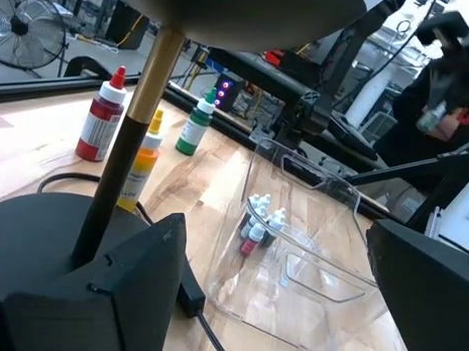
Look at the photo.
**how far the bottle at column 105, row 110 from gripper fingers
In cm, please.**
Roughly 35.1 cm.

